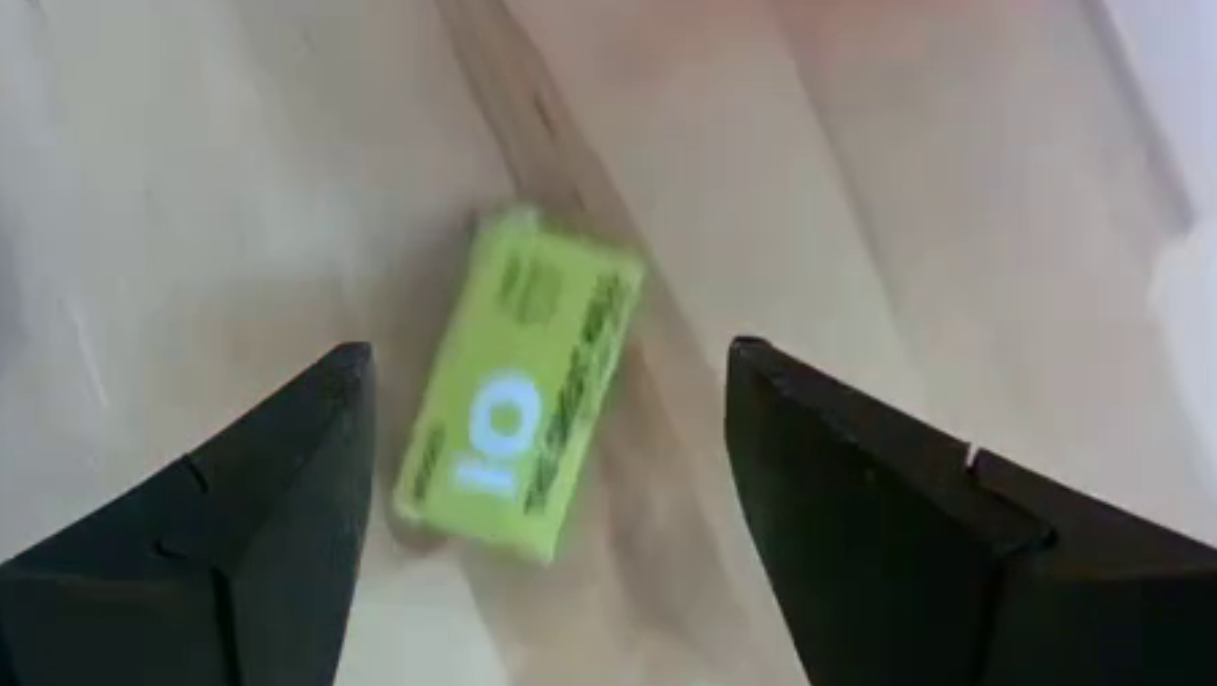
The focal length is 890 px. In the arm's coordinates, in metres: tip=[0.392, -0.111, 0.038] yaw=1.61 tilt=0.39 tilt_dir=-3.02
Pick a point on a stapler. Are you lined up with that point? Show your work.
Stapler: pixel (521, 389)
Where the gripper would land: (558, 365)
Offset right in the image ≈ -0.005 m
Offset up in the image ≈ -0.004 m
Image right, in the arm's axes = (cos(yaw), sin(yaw)) = (cos(1.61), sin(1.61)) = (-0.039, 0.999)
Image up, in the arm's axes = (-sin(yaw), cos(yaw)) = (-0.999, -0.039)
Move = offset right × image right + offset up × image up = -0.005 × (-0.039, 0.999) + (-0.004) × (-0.999, -0.039) = (0.004, -0.005) m
New position = tip + move = (0.392, -0.111) + (0.004, -0.005) = (0.396, -0.116) m
Length of the move = √(0.004² + (-0.005)²) = 0.006 m
Lined up (within 0.02 m)? 0.006 < 0.02, so yes
